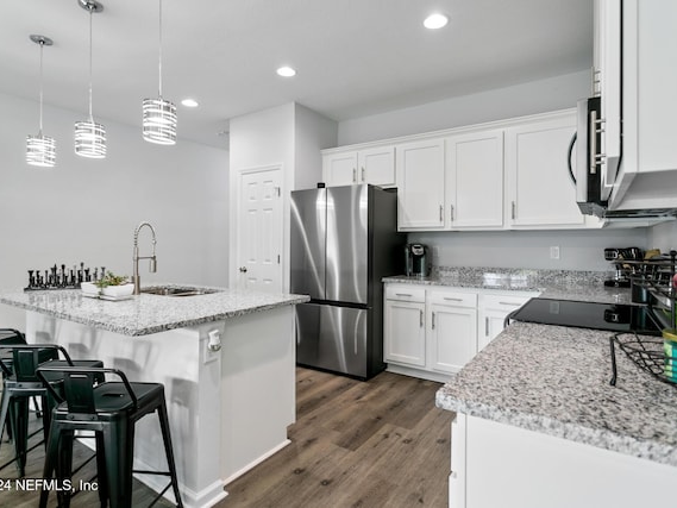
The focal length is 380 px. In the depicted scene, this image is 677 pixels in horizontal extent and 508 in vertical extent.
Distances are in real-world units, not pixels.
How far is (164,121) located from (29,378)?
1.46 m

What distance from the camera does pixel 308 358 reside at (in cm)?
383

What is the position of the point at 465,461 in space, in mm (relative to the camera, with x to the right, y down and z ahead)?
(295, 478, 860)

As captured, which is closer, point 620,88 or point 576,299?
point 620,88

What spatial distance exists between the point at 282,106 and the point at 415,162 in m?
1.60

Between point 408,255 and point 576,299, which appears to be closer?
point 576,299

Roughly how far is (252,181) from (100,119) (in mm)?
2056

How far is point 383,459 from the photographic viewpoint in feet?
7.14

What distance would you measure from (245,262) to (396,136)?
2286mm

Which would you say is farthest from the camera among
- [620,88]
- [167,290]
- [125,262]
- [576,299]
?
[125,262]

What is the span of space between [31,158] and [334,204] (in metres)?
2.33

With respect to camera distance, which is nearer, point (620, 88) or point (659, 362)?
point (620, 88)

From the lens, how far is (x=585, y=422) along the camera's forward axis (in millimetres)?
679

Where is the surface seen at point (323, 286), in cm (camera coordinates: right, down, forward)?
(-15, 32, 372)

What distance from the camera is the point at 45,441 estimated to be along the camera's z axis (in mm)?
2188

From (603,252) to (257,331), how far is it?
9.56 feet

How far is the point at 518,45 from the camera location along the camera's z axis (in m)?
2.82

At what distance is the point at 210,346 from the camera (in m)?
1.78

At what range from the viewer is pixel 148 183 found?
16.9 feet

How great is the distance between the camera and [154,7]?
7.98 ft

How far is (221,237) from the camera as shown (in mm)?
6176

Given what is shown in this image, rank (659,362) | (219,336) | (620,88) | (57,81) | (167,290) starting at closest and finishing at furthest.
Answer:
1. (620,88)
2. (659,362)
3. (219,336)
4. (167,290)
5. (57,81)

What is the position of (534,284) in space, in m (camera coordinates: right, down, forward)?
(1.77, 0.28, 3.34)
